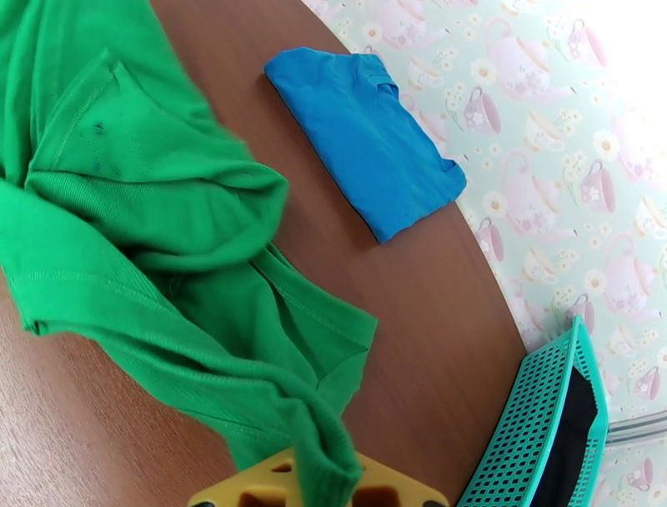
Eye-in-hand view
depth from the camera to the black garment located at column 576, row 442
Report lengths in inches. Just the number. 14.7
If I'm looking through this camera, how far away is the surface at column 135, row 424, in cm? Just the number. 18.3
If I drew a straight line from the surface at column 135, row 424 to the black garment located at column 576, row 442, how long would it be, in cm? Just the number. 56.0
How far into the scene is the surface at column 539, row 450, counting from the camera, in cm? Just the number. 25.8
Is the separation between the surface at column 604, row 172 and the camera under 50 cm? yes
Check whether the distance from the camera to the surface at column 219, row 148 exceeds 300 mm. no
